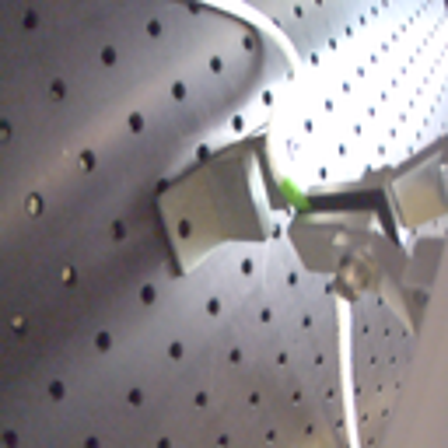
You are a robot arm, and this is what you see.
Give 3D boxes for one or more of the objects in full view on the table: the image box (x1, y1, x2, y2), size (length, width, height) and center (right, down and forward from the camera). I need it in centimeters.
1. silver metal bracket: [158, 144, 273, 273], [5.1, 2.9, 2.9], [0.1, -0.6, 15.9] cm

